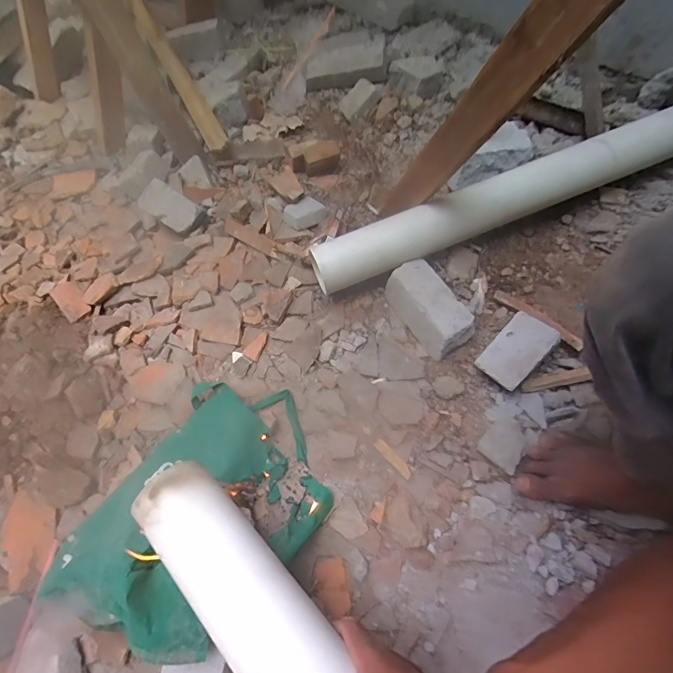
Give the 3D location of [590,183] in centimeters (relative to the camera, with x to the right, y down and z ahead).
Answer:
(45.8, -27.6, 74.3)

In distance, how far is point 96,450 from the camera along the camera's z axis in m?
0.690

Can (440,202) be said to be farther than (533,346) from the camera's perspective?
Yes

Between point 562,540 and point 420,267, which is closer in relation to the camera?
point 562,540

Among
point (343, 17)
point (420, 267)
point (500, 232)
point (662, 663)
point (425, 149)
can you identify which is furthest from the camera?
point (343, 17)

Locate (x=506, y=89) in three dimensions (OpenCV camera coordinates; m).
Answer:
(0.182, -0.264, 0.441)

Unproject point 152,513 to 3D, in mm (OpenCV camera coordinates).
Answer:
(-189, 182, 423)

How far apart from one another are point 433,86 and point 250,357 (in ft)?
2.572

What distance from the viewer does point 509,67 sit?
40.5 cm

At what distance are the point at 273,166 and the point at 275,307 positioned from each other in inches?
16.37

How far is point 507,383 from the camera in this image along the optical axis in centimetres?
61.4

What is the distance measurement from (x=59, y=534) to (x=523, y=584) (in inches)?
26.36

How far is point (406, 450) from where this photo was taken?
2.072ft

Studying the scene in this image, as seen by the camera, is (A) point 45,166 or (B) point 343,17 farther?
(B) point 343,17

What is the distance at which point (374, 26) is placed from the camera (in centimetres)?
118.2

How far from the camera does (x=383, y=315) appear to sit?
29.92 inches

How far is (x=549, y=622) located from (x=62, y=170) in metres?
1.348

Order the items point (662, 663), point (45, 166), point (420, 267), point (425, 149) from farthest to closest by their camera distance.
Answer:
point (45, 166) > point (420, 267) > point (425, 149) > point (662, 663)

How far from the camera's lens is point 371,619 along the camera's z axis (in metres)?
0.543

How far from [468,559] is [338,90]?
3.549 ft

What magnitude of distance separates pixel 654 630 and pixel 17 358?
95.3 centimetres

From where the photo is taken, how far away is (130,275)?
870 millimetres

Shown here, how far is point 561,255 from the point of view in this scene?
76.0 centimetres
